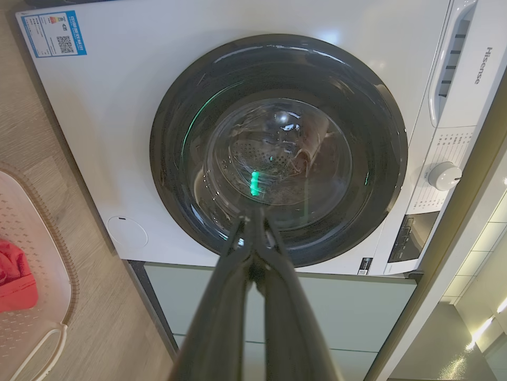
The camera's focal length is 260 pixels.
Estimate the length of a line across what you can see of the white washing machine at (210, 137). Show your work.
Physical size ~ 78.1 cm
Endpoints: (65, 137), (475, 137)
Apparent size = 475 - 65 = 410 px
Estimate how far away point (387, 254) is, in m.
0.600
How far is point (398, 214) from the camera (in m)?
0.528
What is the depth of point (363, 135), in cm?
44.1
